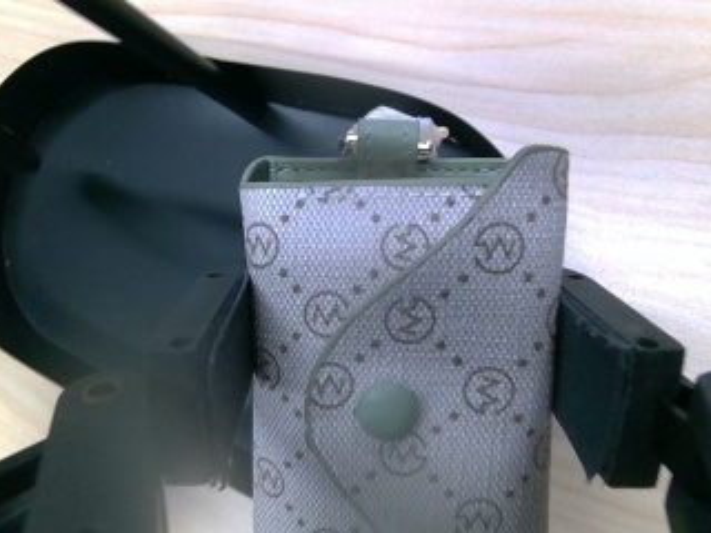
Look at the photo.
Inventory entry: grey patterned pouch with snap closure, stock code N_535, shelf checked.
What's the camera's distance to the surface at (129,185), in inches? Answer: about 9.5 in
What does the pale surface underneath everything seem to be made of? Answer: Wood or wood-look laminate
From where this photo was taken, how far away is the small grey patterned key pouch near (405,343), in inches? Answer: about 2.9 in
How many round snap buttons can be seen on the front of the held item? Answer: One
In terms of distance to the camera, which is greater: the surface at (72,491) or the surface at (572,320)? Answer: the surface at (572,320)
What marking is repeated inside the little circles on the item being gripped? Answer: A letter like M or W
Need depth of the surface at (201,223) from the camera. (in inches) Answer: about 8.7 in
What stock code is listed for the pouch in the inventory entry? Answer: N_535
